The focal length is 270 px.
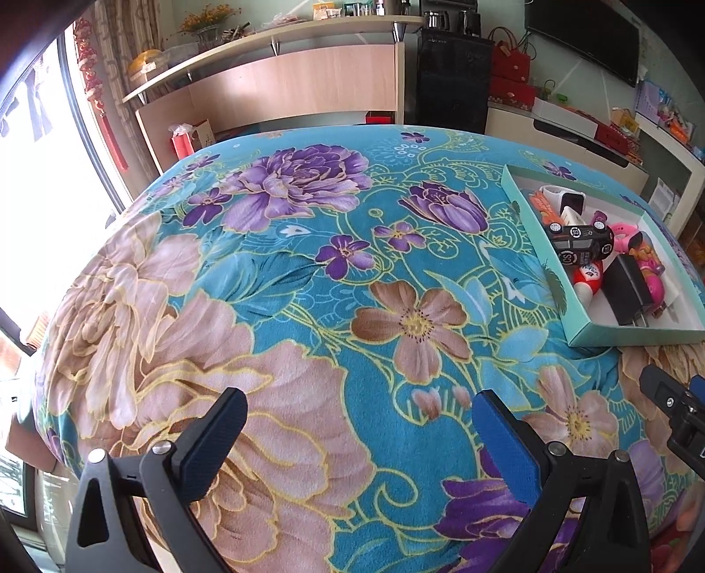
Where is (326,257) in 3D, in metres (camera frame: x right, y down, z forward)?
(-0.025, -0.042, 0.208)

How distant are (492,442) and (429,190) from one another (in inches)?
10.25

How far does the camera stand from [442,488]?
0.367 feet

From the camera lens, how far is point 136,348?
0.169 m

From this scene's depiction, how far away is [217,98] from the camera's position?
104.9 cm

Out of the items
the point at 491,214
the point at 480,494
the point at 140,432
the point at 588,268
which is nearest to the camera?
the point at 480,494

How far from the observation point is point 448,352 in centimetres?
15.8

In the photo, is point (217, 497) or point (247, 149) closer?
point (217, 497)

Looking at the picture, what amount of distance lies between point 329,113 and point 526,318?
1665 millimetres

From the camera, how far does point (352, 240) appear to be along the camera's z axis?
0.218m

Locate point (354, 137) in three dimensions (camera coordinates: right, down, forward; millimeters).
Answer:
(-6, -271, 360)

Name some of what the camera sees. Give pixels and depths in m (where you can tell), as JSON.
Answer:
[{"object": "black toy car", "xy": [581, 243], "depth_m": 0.160}, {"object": "black charger", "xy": [627, 289]}, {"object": "flowered table cloth", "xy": [308, 273], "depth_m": 0.199}, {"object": "shallow teal tray", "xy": [633, 336]}]

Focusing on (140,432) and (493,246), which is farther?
(493,246)

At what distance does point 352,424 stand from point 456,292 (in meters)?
0.115

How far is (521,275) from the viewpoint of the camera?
19.2 cm

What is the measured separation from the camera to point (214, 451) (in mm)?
74

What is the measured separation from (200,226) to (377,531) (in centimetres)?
31.5

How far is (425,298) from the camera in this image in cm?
18.3
